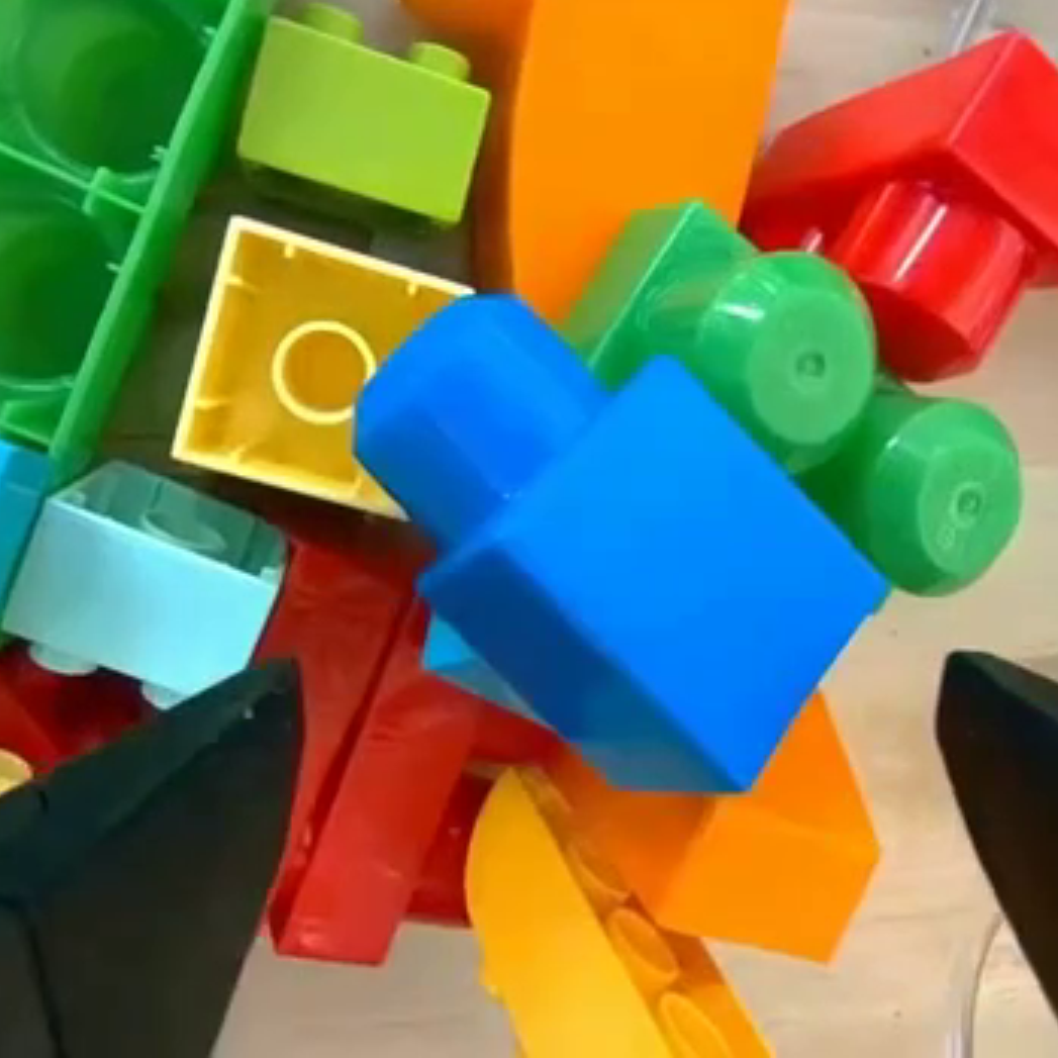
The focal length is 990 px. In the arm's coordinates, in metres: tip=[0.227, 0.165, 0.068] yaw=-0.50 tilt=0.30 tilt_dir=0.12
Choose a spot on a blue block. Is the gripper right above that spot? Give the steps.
Blue block: at (622, 559)
Where the gripper would land: (632, 692)
Offset right in the image ≈ -0.003 m
Offset up in the image ≈ 0.016 m
Image right, in the arm's axes = (cos(yaw), sin(yaw)) = (cos(-0.50), sin(-0.50)) = (0.878, -0.479)
Image up, in the arm's axes = (-sin(yaw), cos(yaw)) = (0.479, 0.878)
Move = offset right * image right + offset up * image up = -0.003 * (0.878, -0.479) + 0.016 * (0.479, 0.878) = (0.005, 0.015) m
New position = tip + move = (0.227, 0.165) + (0.005, 0.015) = (0.232, 0.180) m
Length of the move = sqrt(0.005^2 + 0.015^2) = 0.016 m
Lined up (within 0.02 m)? 0.016 < 0.02, so yes
